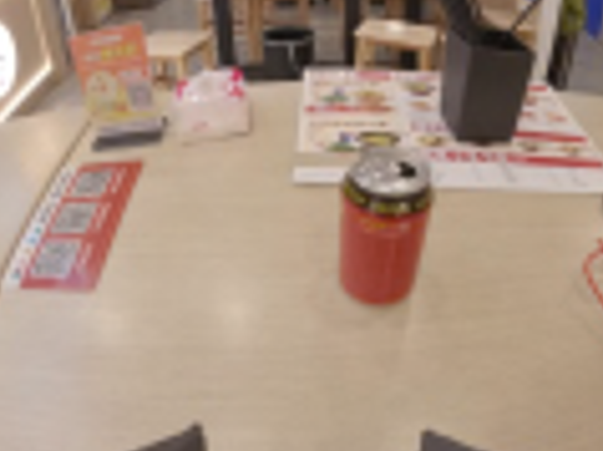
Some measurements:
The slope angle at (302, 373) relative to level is 0 deg.
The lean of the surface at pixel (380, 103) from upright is 89 deg.
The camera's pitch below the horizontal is 43 deg.
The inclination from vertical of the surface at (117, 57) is 0 deg.
